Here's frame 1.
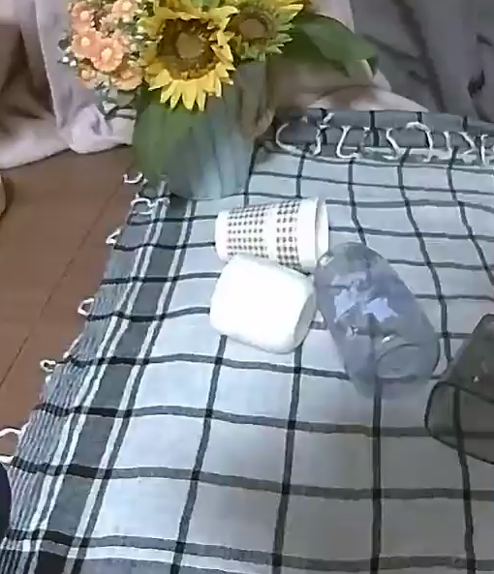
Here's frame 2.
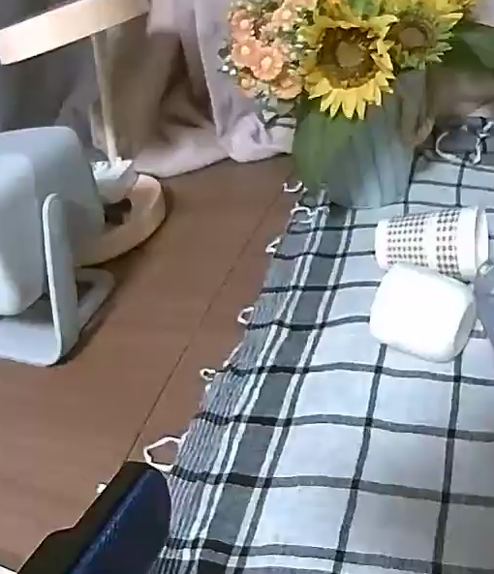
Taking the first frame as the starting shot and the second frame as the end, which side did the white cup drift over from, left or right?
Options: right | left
left

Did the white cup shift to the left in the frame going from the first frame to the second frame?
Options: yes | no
no

